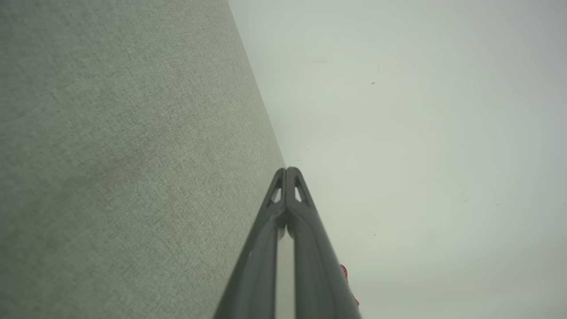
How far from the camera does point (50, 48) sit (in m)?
0.124

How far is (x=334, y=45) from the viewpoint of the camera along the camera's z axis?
490mm

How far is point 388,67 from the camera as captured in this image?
0.479 meters

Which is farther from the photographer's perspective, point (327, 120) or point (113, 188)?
point (327, 120)

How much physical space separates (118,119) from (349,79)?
0.475 meters

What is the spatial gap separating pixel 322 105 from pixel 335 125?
0.060m

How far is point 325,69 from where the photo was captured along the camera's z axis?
500 millimetres

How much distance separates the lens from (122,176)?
0.483 ft

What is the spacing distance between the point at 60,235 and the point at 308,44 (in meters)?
0.533

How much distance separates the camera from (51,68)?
4.85 inches

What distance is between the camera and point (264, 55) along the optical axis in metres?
0.510

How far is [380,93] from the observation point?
50.0 cm

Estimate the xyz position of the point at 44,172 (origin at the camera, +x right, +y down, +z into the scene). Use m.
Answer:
(-0.136, 0.002, 0.114)

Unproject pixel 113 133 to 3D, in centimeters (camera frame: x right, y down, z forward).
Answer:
(-11.7, -2.4, 14.3)

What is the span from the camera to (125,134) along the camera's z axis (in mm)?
149

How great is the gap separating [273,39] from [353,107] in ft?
0.807

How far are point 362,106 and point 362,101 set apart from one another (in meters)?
0.012

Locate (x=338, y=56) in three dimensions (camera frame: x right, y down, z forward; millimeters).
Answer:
(125, -261, 493)
